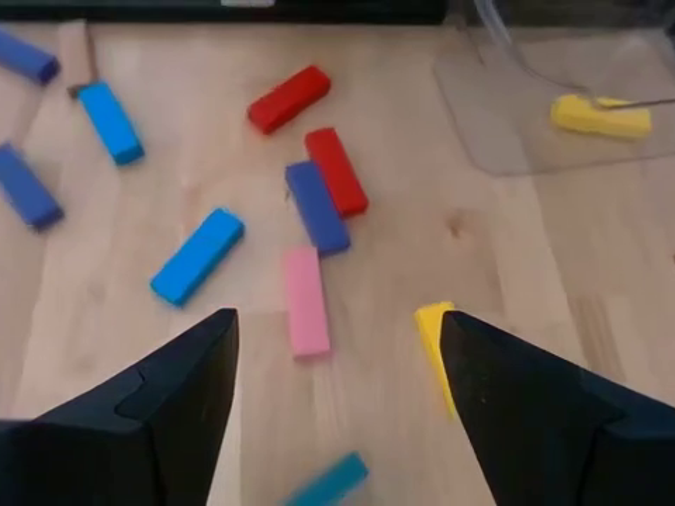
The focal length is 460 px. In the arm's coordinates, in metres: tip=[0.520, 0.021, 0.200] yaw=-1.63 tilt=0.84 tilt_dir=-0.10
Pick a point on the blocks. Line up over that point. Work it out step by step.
Blocks: at (196, 256)
Where the gripper would land: (303, 436)
Gap right in the picture ≈ -0.075 m
Gap up in the picture ≈ 0.114 m
Picture right, in the arm's axes = (cos(yaw), sin(yaw)) = (cos(-1.63), sin(-1.63)) = (-0.059, -0.998)
Picture up, in the arm's axes = (-sin(yaw), cos(yaw)) = (0.998, -0.059)
Move = gap right × picture right + gap up × picture up = -0.075 × (-0.059, -0.998) + 0.114 × (0.998, -0.059) = (0.118, 0.068) m
Goal = tip + move = (0.520, 0.021) + (0.118, 0.068) = (0.638, 0.089) m
Distance to move = √(0.118² + 0.068²) = 0.136 m
Lined up already (within 0.02 m)? 0.136 ≥ 0.02, so no
